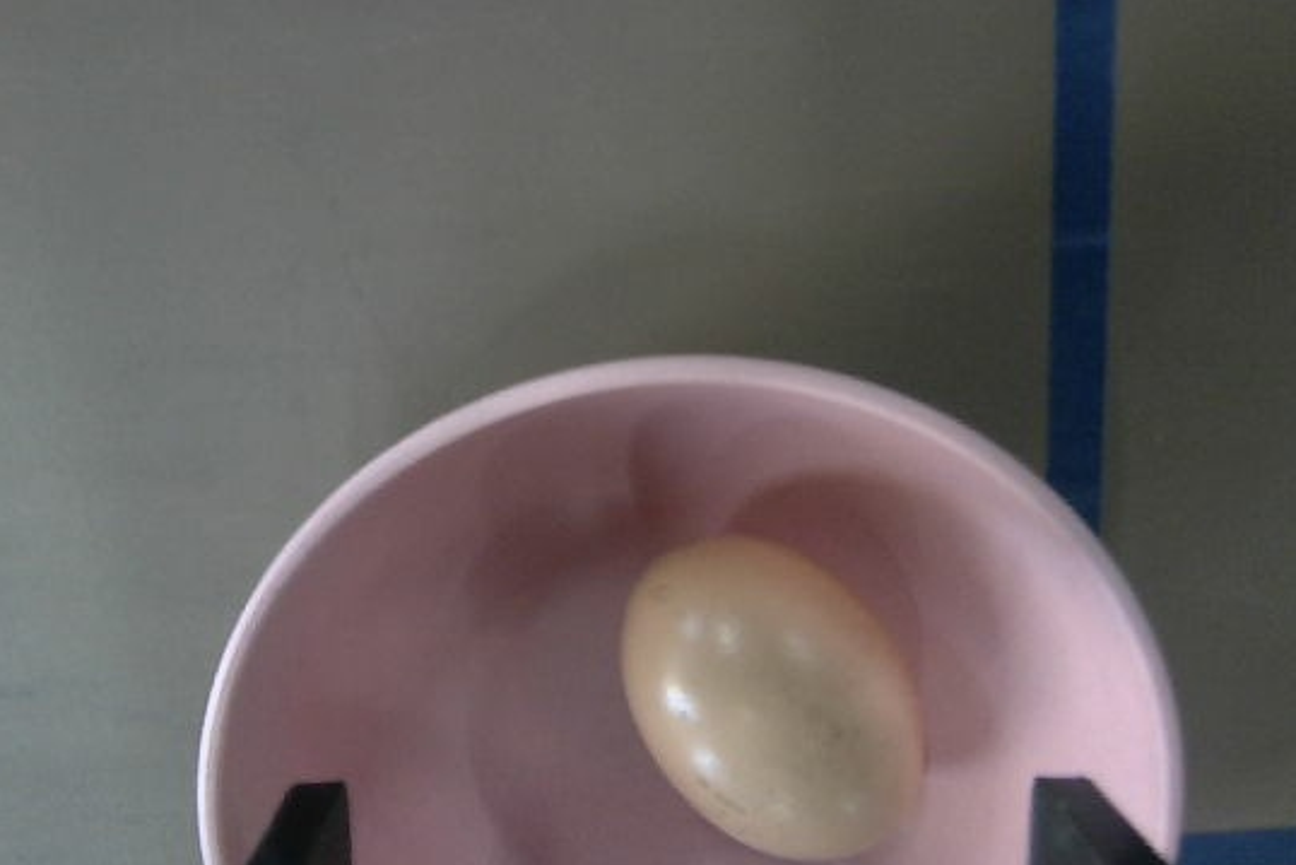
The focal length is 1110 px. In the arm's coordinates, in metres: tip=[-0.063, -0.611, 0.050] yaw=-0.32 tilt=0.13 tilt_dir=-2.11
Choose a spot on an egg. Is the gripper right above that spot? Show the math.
Egg: at (769, 685)
Spot straight below the gripper: (678, 759)
Offset right in the picture ≈ 0.014 m
Offset up in the picture ≈ 0.012 m
Picture right, in the arm's axes = (cos(yaw), sin(yaw)) = (cos(-0.32), sin(-0.32)) = (0.949, -0.315)
Picture up, in the arm's axes = (-sin(yaw), cos(yaw)) = (0.315, 0.949)
Move = offset right × picture right + offset up × picture up = 0.014 × (0.949, -0.315) + 0.012 × (0.315, 0.949) = (0.017, 0.007) m
New position = tip + move = (-0.063, -0.611) + (0.017, 0.007) = (-0.046, -0.604) m
Distance to move = √(0.017² + 0.007²) = 0.018 m
Lined up (within 0.02 m)? 0.018 < 0.02, so yes
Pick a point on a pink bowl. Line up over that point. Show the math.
Pink bowl: at (422, 654)
Spot straight below the gripper: (678, 759)
Offset right in the picture ≈ -0.042 m
Offset up in the picture ≈ 0.010 m
Picture right, in the arm's axes = (cos(yaw), sin(yaw)) = (cos(-0.32), sin(-0.32)) = (0.949, -0.315)
Picture up, in the arm's axes = (-sin(yaw), cos(yaw)) = (0.315, 0.949)
Move = offset right × picture right + offset up × picture up = -0.042 × (0.949, -0.315) + 0.010 × (0.315, 0.949) = (-0.037, 0.023) m
New position = tip + move = (-0.063, -0.611) + (-0.037, 0.023) = (-0.100, -0.588) m
Distance to move = √((-0.037)² + 0.023²) = 0.044 m
Lined up before the move (within 0.02 m)? 0.044 ≥ 0.02, so no
